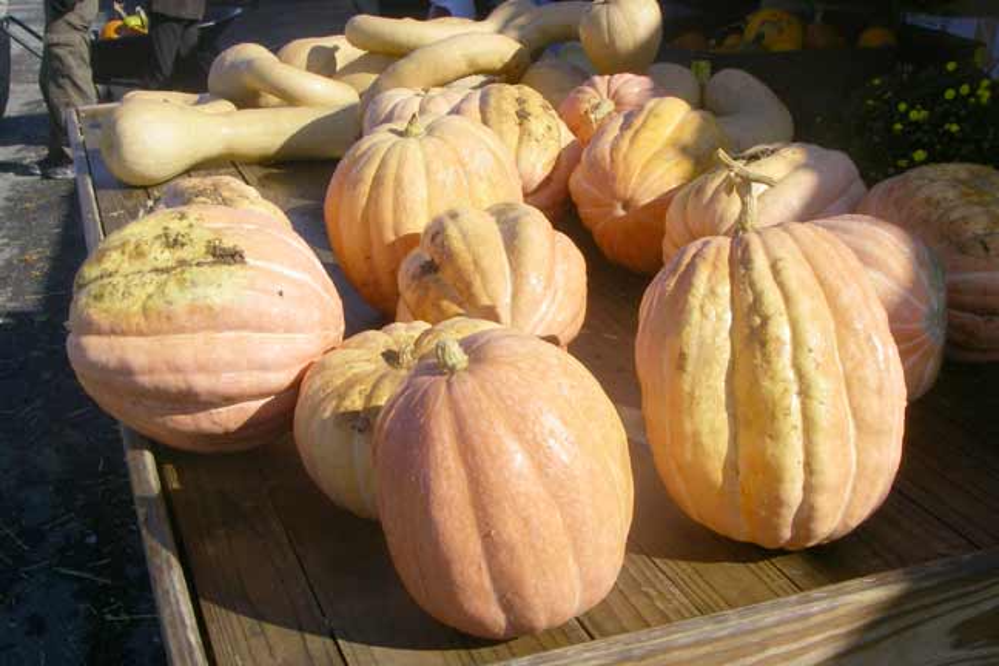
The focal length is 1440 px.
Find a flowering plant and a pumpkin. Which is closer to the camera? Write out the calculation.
Flowering plant: at (922, 119), depth ≈ 268.1 cm
Pumpkin: at (771, 386), depth ≈ 147.5 cm
Comparison: 147.5 < 268.1
Closer to the camera: pumpkin
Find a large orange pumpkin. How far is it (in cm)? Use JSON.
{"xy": [504, 486], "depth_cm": 140.2}
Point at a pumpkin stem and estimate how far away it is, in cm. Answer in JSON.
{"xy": [743, 190], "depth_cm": 157.0}
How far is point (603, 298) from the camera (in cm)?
222.0
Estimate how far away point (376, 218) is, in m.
2.090
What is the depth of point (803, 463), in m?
1.491
